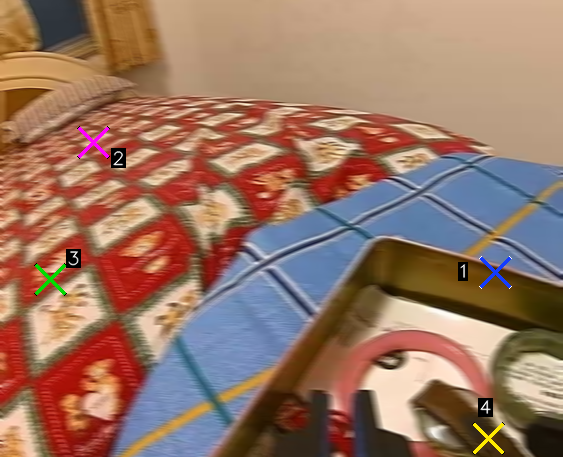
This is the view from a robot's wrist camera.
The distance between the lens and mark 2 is 918 mm.
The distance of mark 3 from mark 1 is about 390 mm.
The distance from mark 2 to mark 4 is 1037 mm.
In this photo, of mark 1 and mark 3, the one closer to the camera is mark 1.
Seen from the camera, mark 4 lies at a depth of 122 mm.
